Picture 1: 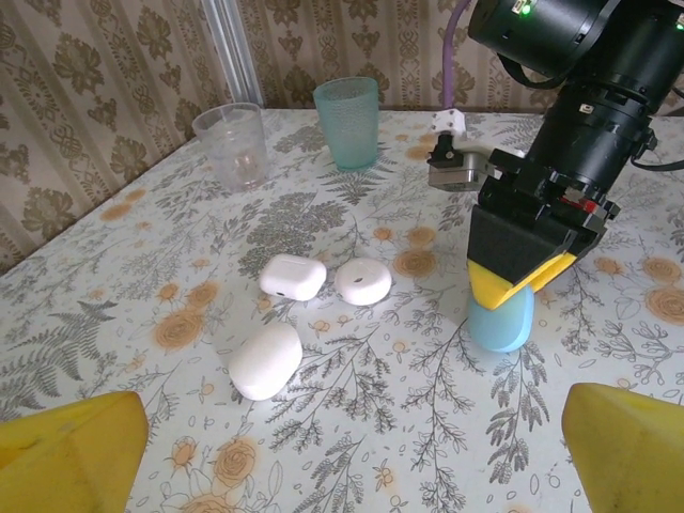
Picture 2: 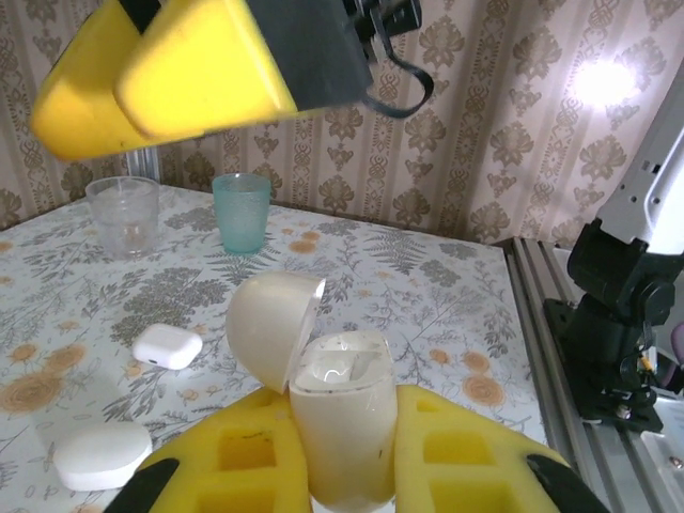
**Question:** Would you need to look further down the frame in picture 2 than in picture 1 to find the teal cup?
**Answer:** Yes.

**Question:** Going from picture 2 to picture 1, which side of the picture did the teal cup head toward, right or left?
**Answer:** Right.

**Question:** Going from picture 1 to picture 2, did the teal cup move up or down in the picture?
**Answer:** Down.

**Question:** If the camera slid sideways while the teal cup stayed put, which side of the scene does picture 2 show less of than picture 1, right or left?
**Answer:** Left.

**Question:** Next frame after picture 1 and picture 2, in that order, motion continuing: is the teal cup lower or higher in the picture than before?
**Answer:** Lower.

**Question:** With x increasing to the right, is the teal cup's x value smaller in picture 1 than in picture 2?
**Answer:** No.

